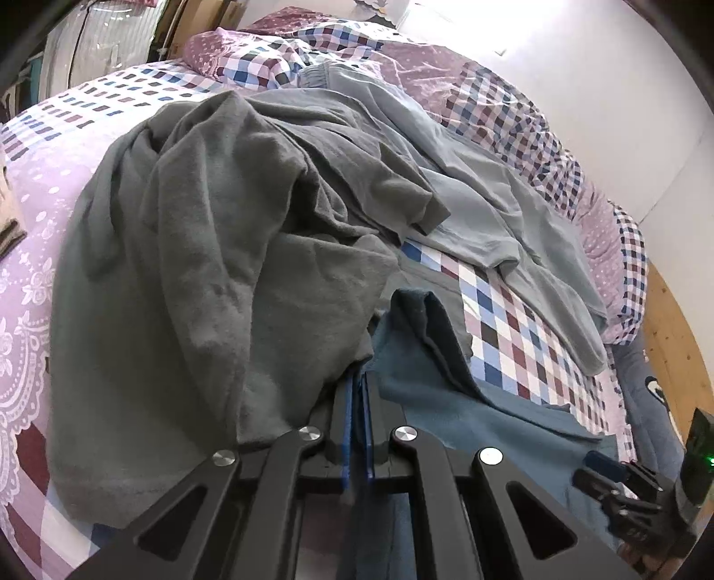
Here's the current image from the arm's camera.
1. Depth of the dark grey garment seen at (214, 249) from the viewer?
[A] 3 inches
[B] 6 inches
A
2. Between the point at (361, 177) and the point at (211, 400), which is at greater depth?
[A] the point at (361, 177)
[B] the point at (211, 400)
A
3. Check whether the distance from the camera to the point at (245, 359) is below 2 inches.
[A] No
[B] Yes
A
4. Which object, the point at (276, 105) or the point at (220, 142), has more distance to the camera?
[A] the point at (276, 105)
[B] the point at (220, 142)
A
